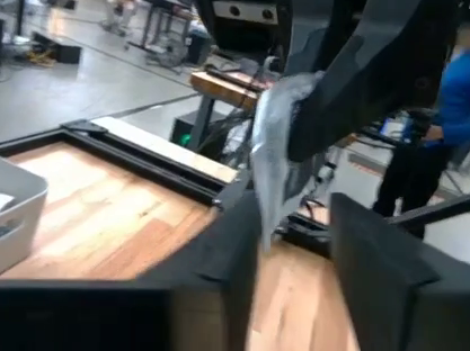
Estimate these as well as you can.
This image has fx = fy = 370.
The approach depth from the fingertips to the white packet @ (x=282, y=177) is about 0.006 metres.
